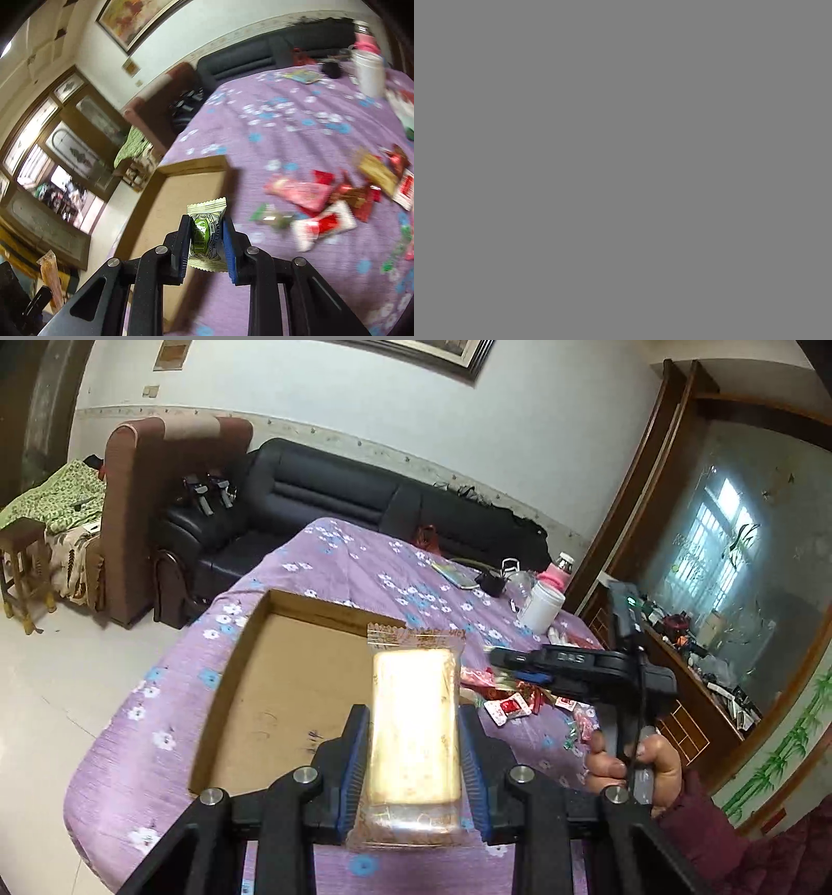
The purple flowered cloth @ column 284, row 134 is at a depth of 27.0 centimetres.
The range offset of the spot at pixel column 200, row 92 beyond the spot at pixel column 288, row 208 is 125.3 centimetres.
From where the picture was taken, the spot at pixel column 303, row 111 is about 27.5 centimetres away.
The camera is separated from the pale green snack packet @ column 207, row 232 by 10.6 centimetres.
